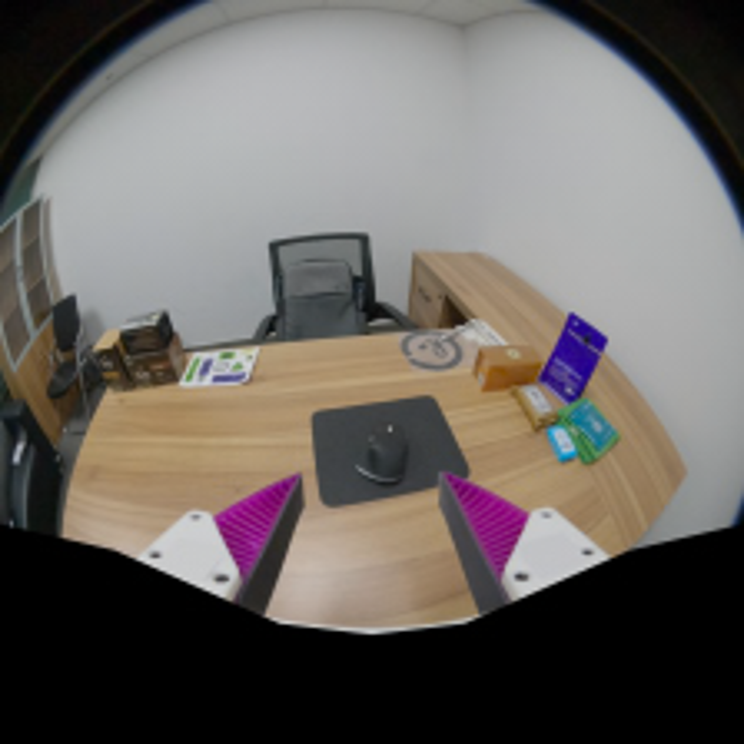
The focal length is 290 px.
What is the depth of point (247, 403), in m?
0.570
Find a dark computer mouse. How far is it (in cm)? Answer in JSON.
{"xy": [383, 460], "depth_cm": 44.8}
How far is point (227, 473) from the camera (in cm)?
43.9
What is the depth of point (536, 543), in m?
0.077
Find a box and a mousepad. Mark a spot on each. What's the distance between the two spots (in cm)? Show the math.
Box: at (496, 367), depth ≈ 58.0 cm
Mousepad: at (340, 436), depth ≈ 51.6 cm
Difference in the image plane ≈ 34.6 cm
Depth difference = 58.0 - 51.6 = 6.4 cm
Distance = √(difference in the image plane² + depth difference²) = √(34.6² + 6.4²) = 35.2 cm
